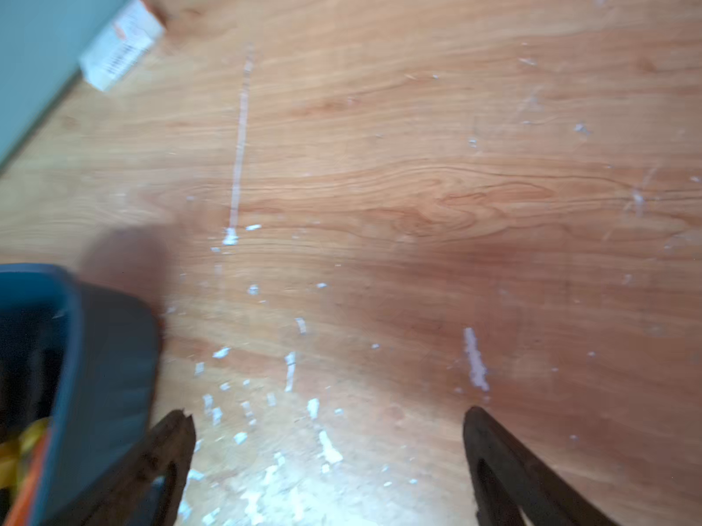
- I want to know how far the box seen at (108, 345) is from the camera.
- 0.162 m.
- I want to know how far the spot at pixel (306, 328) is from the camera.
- 0.181 m.
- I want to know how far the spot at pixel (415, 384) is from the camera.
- 0.159 m.
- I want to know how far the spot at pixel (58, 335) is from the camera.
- 0.234 m.
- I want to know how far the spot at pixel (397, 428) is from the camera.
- 0.157 m.
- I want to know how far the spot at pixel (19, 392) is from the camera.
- 0.213 m.
